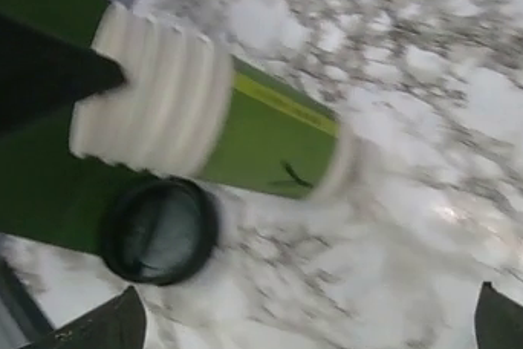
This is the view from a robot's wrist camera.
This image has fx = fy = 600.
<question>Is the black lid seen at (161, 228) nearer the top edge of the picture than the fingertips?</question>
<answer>Yes.</answer>
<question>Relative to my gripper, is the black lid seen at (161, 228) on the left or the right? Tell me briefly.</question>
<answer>Left, no doubt.</answer>
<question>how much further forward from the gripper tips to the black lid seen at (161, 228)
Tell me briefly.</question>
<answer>24.0 centimetres more.</answer>
